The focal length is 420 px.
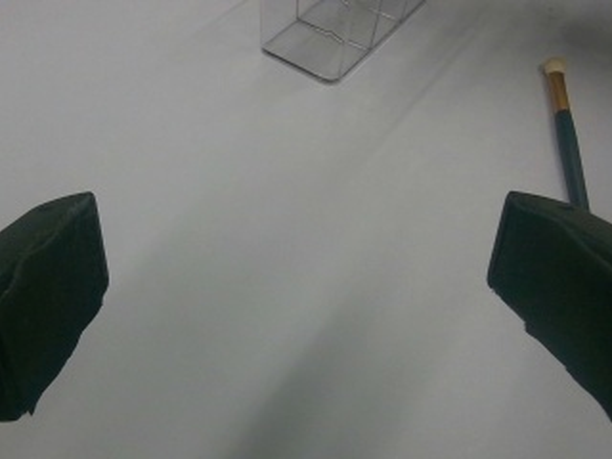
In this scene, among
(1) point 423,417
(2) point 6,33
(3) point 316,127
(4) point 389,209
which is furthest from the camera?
(2) point 6,33

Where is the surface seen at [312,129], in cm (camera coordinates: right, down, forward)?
(0.3, -5.7, 23.7)

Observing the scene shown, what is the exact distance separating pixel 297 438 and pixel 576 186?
183 millimetres

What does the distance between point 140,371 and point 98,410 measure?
2.0 cm

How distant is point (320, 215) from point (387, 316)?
5.8 centimetres

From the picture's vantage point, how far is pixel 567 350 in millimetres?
76

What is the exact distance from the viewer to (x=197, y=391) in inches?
6.18

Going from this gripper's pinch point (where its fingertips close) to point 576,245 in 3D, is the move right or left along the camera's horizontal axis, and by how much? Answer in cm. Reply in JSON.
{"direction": "right", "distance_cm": 5.0}

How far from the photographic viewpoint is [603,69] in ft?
0.92

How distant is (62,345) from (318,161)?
0.17 metres

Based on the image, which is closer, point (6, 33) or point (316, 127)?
point (316, 127)

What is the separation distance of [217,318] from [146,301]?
32 mm

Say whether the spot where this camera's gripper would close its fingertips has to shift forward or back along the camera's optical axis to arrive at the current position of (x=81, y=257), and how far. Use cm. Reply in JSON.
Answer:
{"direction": "back", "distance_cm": 3.3}

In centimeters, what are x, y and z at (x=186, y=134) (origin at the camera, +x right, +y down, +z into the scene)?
(-6.7, -5.3, 22.8)

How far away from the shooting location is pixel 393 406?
0.16 meters

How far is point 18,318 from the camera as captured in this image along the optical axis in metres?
0.06

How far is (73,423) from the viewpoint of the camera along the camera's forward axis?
146 mm

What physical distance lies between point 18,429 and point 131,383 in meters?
0.04

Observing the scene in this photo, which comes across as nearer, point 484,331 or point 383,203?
point 484,331

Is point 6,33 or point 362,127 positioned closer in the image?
point 362,127

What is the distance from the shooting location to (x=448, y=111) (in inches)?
9.89

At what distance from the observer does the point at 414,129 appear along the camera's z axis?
24.2 cm

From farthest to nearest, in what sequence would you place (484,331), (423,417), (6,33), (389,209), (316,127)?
(6,33), (316,127), (389,209), (484,331), (423,417)

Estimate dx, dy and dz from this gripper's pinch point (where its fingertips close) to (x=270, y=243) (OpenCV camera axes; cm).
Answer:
(-1.2, 1.1, 8.7)

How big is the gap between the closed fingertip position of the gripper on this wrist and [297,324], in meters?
0.08

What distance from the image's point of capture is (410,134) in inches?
9.41

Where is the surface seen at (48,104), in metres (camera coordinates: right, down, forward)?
(-0.154, -0.075, 0.235)
